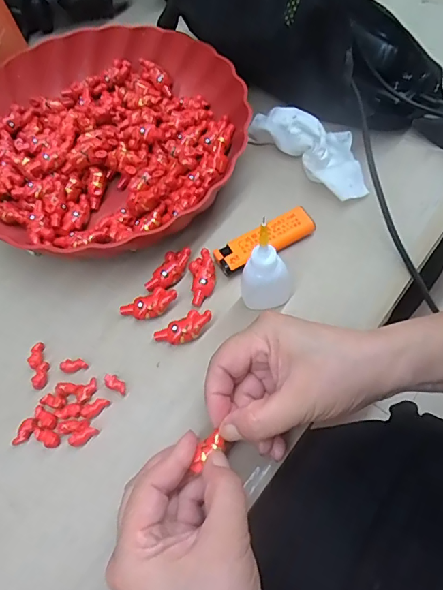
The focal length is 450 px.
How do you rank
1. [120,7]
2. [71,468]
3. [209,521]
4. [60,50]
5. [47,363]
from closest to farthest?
[209,521] → [71,468] → [47,363] → [60,50] → [120,7]

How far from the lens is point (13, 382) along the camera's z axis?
316mm

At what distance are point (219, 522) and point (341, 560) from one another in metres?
0.131

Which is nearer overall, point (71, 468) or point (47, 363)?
point (71, 468)

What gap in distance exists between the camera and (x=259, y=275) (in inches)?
11.26

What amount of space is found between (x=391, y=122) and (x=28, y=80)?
342 mm

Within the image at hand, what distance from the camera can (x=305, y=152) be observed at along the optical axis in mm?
382

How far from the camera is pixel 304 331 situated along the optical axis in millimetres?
258

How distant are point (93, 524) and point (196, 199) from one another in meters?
0.229

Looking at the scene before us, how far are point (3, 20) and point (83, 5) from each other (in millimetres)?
106

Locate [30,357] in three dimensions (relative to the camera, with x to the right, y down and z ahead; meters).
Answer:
(-0.133, 0.043, 0.320)

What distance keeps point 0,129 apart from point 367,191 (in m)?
0.330

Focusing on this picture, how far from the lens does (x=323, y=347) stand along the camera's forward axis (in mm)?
253

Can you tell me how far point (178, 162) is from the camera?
36.8 cm

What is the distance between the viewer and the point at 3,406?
0.308m

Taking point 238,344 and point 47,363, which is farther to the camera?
point 47,363

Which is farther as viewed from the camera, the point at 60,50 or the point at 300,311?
the point at 60,50

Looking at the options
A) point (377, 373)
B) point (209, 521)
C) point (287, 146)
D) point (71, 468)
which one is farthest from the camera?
point (287, 146)

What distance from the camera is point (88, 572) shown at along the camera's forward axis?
0.865ft

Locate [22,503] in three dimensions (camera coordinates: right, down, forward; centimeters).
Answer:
(-12.0, 12.7, 28.1)

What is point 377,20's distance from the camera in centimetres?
36.2

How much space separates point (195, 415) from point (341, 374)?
0.333 feet

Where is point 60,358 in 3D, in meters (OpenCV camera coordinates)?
(-0.113, 0.045, 0.322)
